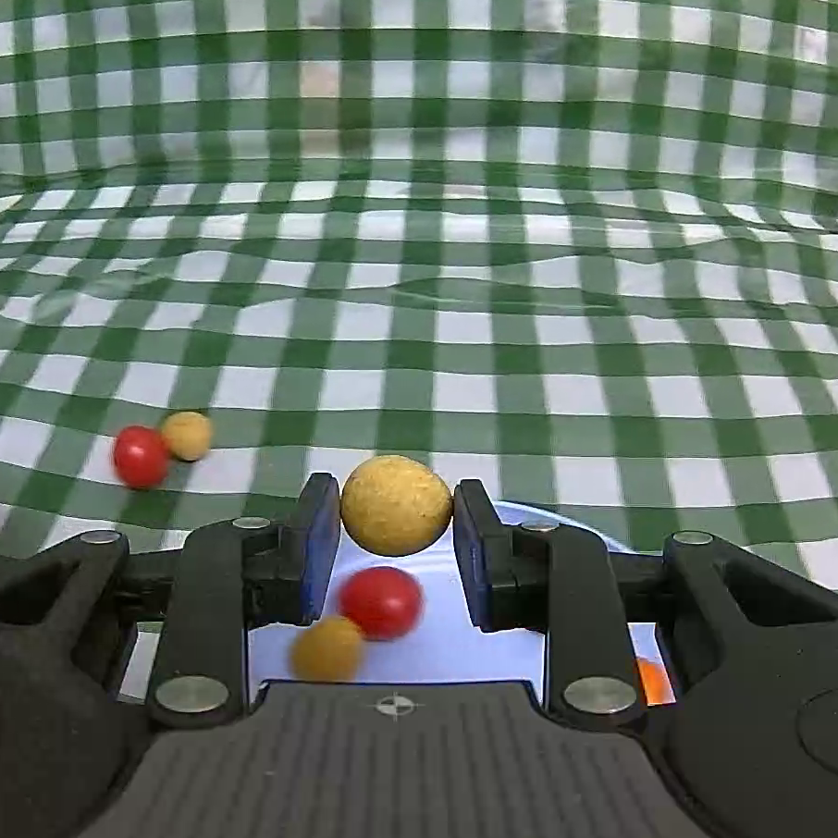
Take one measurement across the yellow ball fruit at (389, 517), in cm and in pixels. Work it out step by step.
Physical span: about 2.1 cm
Opposite edges: (372, 553), (417, 462)
Apparent span = sqrt((417 - 372)^2 + (553 - 462)^2) = 102 px
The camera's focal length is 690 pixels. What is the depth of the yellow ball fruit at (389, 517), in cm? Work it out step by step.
Distance from the camera = focal length * physical span / apparent span = 690 * 2.1 / 102 = 14.2 cm
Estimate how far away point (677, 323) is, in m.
0.421
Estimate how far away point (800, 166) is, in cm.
53.8
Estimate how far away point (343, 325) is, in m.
0.423
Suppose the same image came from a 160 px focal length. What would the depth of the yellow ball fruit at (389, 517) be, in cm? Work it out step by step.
Distance from the camera = focal length * physical span / apparent span = 160 * 2.1 / 102 = 3.3 cm
